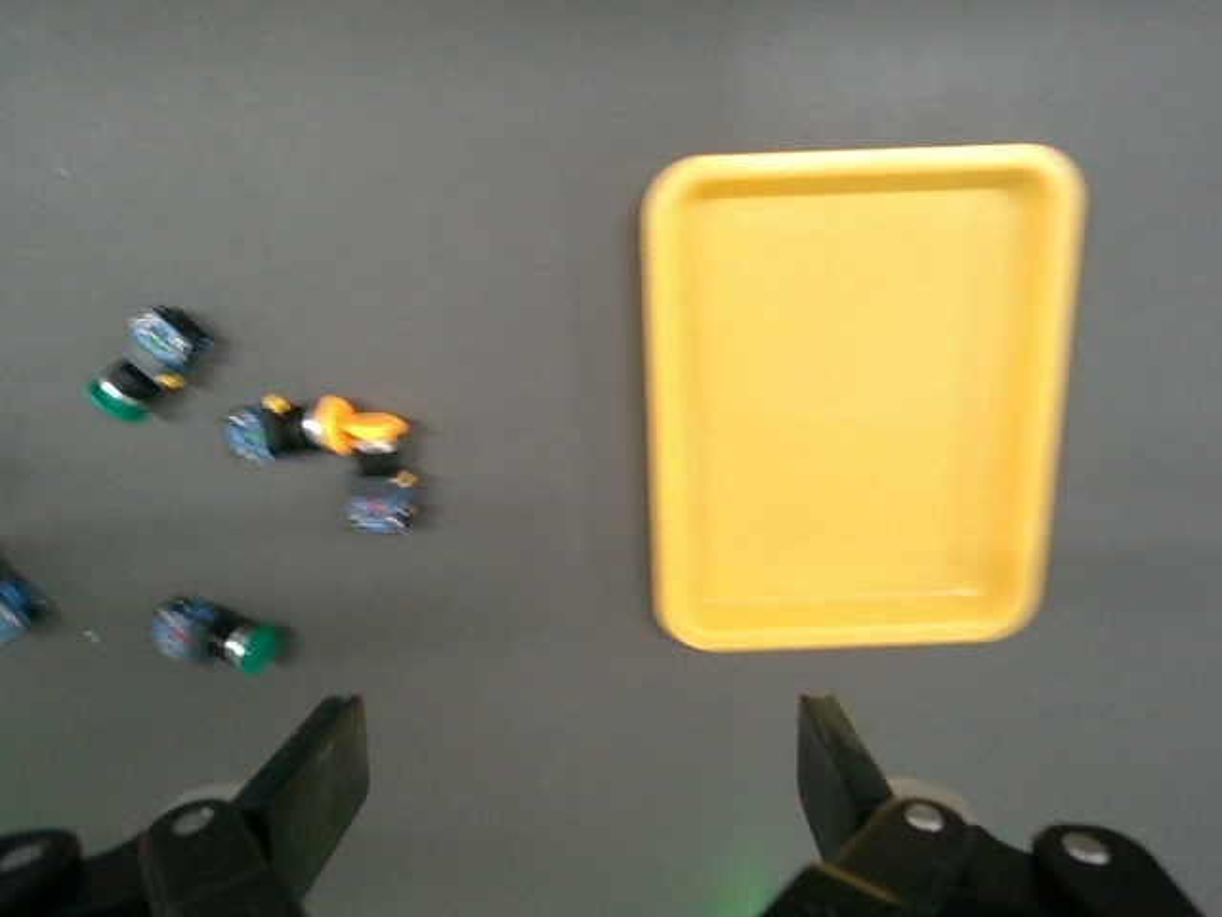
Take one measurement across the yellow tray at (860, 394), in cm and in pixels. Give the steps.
Real size ≈ 33.2 cm
Edges: (860, 151), (876, 645)
Apparent size = sqrt((876 - 860)^2 + (645 - 151)^2) = 494 px
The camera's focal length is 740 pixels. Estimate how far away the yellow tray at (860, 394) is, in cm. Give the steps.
Distance from the camera = focal length * real size / apparent size = 740 * 33.2 / 494 = 49.7 cm
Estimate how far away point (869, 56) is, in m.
0.453
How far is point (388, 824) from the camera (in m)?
0.613
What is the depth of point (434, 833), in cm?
61.5
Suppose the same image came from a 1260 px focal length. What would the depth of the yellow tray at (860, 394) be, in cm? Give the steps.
Distance from the camera = focal length * real size / apparent size = 1260 * 33.2 / 494 = 84.7 cm
